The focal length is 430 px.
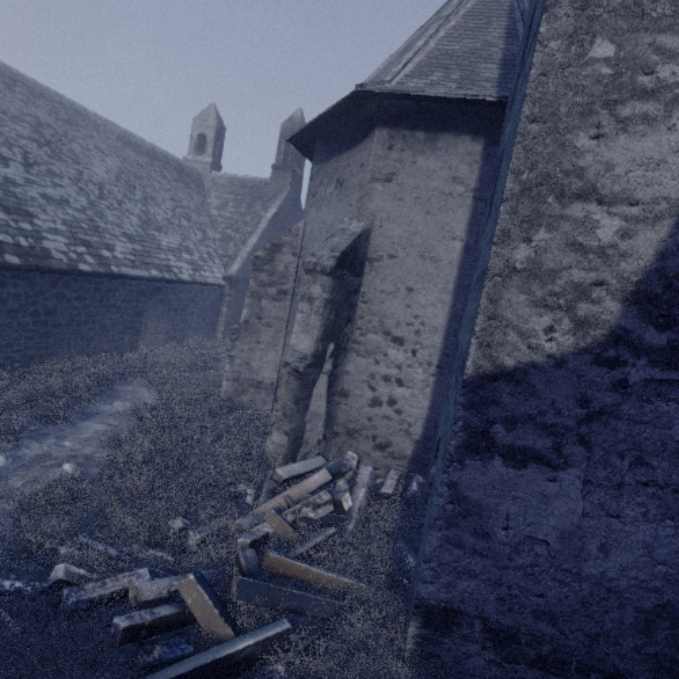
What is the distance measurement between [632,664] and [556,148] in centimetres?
456

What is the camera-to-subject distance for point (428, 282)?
8.20 metres

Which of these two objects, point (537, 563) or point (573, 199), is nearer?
point (573, 199)

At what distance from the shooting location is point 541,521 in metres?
4.00

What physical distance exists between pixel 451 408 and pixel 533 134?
9.14 ft

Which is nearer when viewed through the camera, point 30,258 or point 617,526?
point 617,526

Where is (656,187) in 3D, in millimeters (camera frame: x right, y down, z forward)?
(2650, -1275, 3635)

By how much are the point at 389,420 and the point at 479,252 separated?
3930 mm

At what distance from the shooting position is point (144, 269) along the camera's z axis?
14.3 m

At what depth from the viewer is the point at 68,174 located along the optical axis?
45.4 ft

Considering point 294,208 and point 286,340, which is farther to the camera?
point 294,208

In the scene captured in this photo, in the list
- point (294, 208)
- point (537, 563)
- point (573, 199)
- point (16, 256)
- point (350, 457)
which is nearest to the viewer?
point (573, 199)

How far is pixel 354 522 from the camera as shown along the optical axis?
6.62 meters

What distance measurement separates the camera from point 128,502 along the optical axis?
18.8 feet

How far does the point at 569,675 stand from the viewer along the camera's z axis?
13.2 feet

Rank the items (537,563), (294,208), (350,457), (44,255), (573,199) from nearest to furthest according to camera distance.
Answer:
(573,199), (537,563), (350,457), (44,255), (294,208)

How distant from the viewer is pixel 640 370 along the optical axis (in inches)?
147

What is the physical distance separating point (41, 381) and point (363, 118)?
9083 mm

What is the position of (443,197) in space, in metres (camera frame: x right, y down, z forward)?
(1.93, -2.65, 8.00)

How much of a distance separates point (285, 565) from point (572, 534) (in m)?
3.02

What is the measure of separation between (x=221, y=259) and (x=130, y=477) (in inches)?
607

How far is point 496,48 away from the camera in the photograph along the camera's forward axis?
322 inches

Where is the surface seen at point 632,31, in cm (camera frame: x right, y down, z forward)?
(245, -258, 361)
